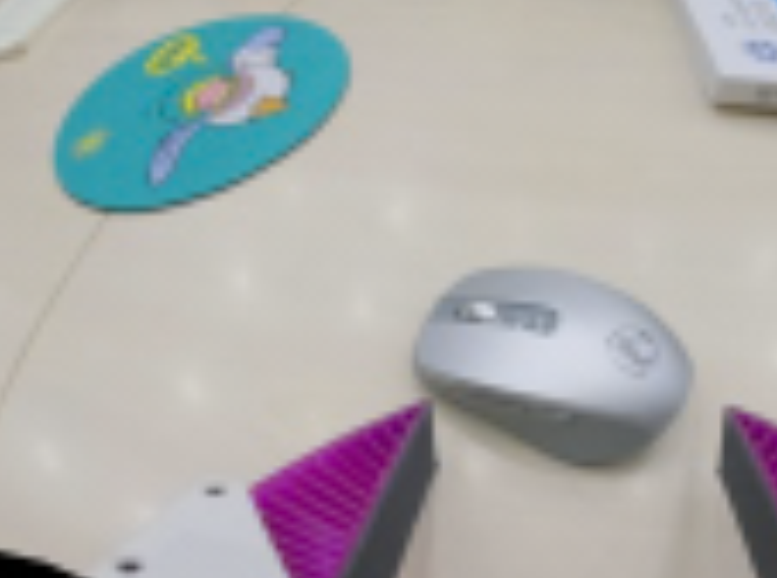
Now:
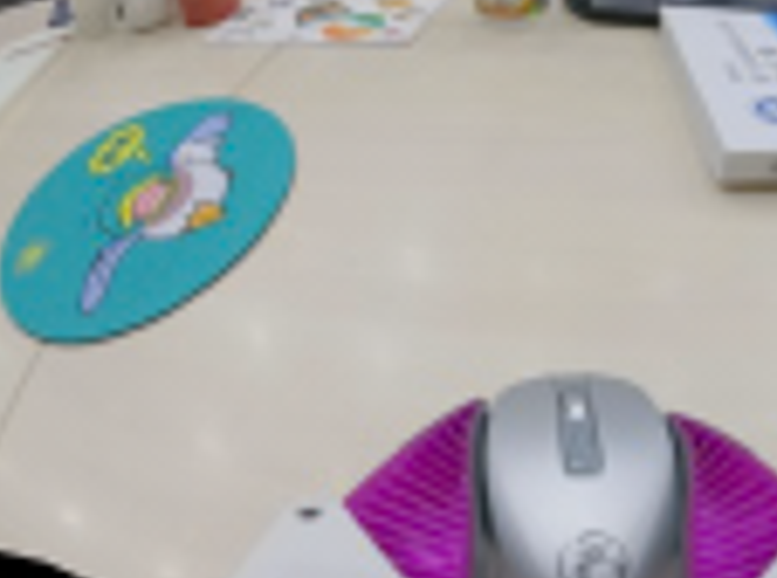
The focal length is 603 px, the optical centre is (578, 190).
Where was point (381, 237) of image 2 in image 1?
[431, 127]
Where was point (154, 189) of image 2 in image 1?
[216, 85]
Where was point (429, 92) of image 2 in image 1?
[464, 20]
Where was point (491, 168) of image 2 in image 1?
[522, 80]
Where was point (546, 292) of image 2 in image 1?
[571, 173]
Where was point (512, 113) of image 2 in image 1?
[538, 40]
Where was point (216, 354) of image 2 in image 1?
[287, 213]
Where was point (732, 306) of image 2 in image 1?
[721, 194]
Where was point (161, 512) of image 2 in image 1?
[232, 342]
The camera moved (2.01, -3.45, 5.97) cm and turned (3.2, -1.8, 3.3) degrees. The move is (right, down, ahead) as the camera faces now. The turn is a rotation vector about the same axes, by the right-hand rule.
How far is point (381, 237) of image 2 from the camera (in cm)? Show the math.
Same point in image 1: (431, 127)
Lens distortion: too large to triangulate
Depth by eye ≈ 27.6 cm
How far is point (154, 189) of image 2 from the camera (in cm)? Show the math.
Same point in image 1: (216, 85)
Lens distortion: too large to triangulate
Depth by eye ≈ 28.9 cm
